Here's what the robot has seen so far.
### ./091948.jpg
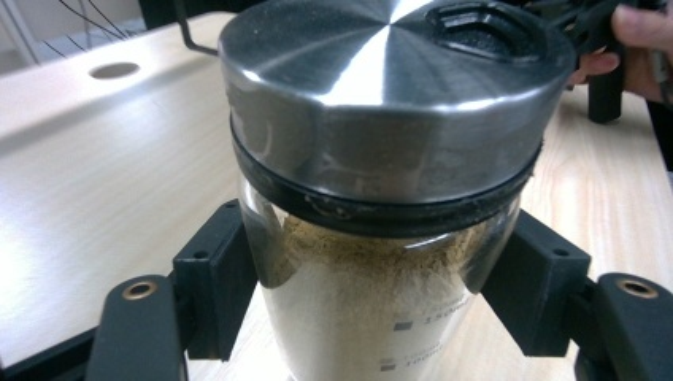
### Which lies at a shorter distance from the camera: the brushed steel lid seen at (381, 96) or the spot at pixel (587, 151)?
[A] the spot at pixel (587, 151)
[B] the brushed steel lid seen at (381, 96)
[B]

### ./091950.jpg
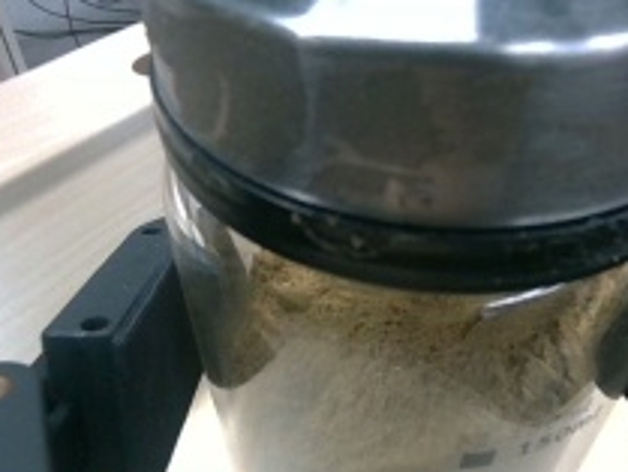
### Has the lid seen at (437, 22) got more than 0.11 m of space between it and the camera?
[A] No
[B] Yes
[A]

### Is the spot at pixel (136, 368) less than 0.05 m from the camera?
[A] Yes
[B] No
[B]

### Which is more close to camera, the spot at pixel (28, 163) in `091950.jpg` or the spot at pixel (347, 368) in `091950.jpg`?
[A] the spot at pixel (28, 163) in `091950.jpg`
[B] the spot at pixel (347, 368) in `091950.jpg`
[B]

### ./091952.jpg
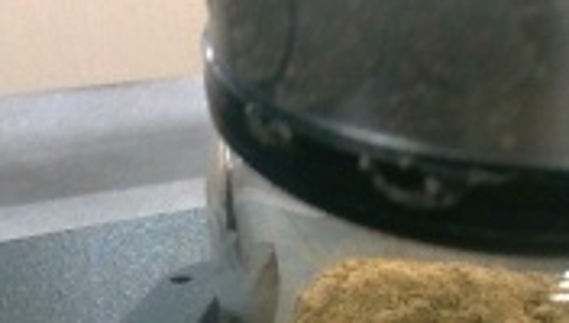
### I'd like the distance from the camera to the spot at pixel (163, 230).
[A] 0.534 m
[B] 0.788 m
[A]

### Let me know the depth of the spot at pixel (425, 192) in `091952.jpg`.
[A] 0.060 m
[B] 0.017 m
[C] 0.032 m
[A]

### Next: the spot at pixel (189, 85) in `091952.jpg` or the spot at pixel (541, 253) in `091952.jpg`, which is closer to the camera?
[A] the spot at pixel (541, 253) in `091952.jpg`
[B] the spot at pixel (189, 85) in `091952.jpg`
[A]

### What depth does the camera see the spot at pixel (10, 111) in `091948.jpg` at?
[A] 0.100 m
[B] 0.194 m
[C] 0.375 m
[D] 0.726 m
[C]

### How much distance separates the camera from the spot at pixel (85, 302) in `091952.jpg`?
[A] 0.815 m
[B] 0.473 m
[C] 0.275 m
[B]

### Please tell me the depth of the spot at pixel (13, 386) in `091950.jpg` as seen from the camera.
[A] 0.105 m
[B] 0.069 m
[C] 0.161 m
[B]

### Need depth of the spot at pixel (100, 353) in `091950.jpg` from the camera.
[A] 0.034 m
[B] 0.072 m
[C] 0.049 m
[B]

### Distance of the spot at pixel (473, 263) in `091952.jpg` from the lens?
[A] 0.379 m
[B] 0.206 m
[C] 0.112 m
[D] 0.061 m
[D]

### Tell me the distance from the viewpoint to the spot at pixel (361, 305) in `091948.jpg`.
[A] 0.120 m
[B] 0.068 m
[B]

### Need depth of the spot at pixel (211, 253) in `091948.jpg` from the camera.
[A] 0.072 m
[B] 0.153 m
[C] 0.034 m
[A]

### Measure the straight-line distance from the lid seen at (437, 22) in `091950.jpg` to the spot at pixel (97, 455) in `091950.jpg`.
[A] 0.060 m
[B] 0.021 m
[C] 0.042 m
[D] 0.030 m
[A]

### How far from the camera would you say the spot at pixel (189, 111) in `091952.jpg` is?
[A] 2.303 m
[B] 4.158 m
[A]

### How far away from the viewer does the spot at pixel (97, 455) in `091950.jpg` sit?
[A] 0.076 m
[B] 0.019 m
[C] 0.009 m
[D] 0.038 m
[A]

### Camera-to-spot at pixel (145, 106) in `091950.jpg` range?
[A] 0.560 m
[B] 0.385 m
[A]

